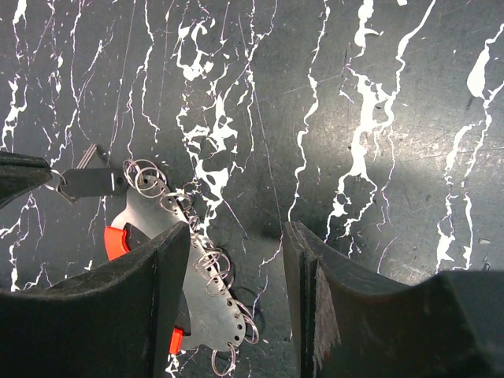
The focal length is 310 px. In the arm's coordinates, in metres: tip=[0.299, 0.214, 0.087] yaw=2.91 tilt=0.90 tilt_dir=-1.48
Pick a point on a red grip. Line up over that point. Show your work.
Red grip: pixel (116, 247)
Going straight down, the gripper lands at: (276, 211)
Offset right in the image ≈ -0.136 m
Offset up in the image ≈ -0.035 m
Image right, in the arm's axes = (cos(yaw), sin(yaw)) = (cos(2.91), sin(2.91)) = (-0.973, 0.230)
Image up, in the arm's axes = (-sin(yaw), cos(yaw)) = (-0.230, -0.973)
Move = offset right · image right + offset up · image up = -0.136 · (-0.973, 0.230) + (-0.035) · (-0.230, -0.973) = (0.140, 0.003) m
New position = tip + move = (0.299, 0.214) + (0.140, 0.003) = (0.439, 0.217) m
Length of the move = √(0.140² + 0.003²) = 0.140 m
Lined up before moving (within 0.02 m)? 0.140 ≥ 0.02, so no
